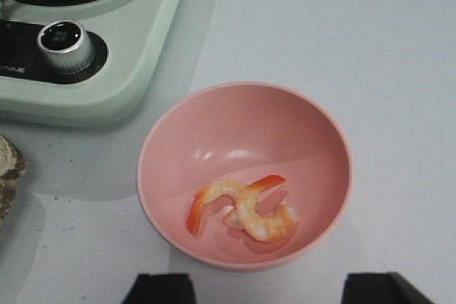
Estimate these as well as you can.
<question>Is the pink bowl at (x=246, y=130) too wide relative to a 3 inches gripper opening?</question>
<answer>Yes.</answer>
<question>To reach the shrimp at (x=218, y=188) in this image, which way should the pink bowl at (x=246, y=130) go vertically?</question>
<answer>Down.</answer>
